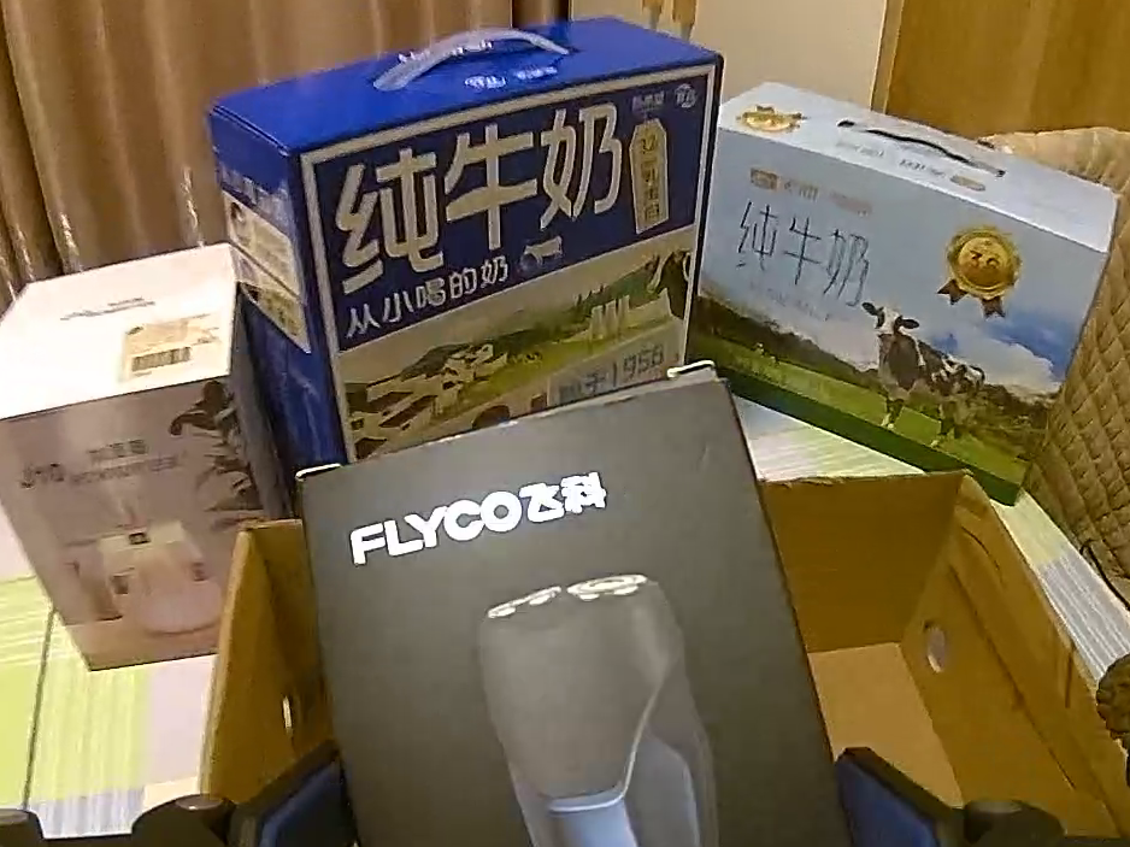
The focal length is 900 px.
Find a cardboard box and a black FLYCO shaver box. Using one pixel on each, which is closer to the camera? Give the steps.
Cardboard box: at (895, 281), depth ≈ 52.6 cm
Black FLYCO shaver box: at (594, 798), depth ≈ 12.4 cm
Compare the depths: 12.4 < 52.6
Answer: black FLYCO shaver box
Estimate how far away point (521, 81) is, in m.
0.34
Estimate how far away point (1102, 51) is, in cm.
60.0
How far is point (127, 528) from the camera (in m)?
0.39
